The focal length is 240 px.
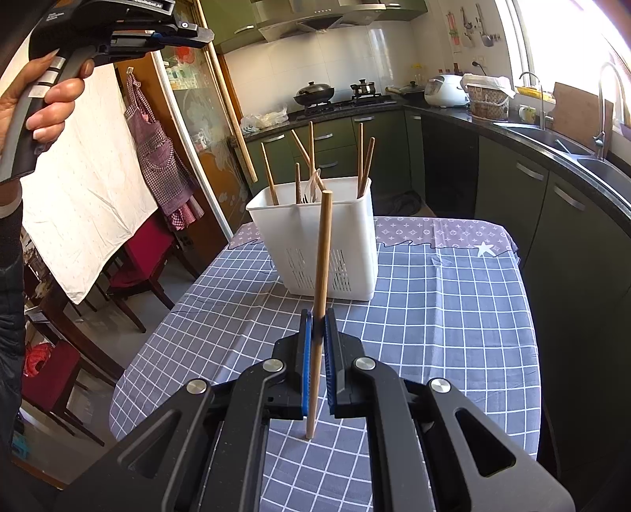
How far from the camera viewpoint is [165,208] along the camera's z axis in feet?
3.791

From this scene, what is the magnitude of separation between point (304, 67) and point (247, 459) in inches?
90.85

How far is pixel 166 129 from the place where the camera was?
0.965 m

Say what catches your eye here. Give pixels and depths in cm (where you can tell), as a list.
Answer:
- pale chopstick (322, 275)
- white holder (312, 243)
- table (434, 335): 25.9 cm
- long chopstick (269, 174)

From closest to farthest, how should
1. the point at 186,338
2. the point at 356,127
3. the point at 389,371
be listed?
the point at 389,371, the point at 186,338, the point at 356,127

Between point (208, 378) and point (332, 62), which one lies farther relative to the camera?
point (332, 62)

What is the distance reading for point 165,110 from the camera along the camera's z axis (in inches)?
35.20

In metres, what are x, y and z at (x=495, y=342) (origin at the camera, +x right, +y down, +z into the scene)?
(0.219, 0.100, 0.220)

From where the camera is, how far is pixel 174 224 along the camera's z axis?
1277 millimetres

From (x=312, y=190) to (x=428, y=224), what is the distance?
0.256 metres

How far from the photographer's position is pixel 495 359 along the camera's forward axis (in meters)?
0.205

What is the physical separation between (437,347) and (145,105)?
1.518 metres

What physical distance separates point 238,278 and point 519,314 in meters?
0.468

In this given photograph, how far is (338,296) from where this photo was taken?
337 mm

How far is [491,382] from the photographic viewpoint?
188 millimetres

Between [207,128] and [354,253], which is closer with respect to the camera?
[354,253]

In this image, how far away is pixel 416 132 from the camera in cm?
136.3

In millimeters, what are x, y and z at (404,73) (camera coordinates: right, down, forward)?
(820, -1679, 1590)
